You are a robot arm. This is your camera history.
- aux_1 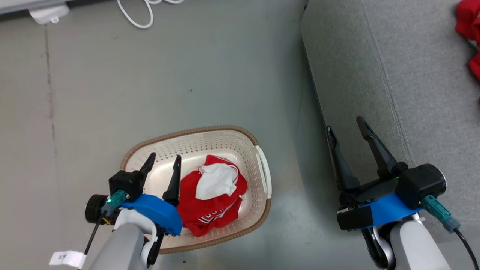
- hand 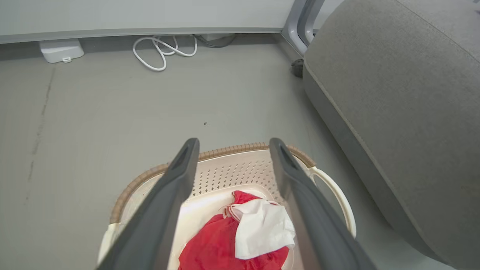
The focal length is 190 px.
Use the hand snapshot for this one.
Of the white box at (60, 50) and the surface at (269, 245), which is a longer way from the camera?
The white box at (60, 50).

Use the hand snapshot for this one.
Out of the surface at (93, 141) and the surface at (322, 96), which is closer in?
The surface at (93, 141).

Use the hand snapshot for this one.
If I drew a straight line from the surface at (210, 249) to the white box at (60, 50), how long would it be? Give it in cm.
Around 61.4 cm.

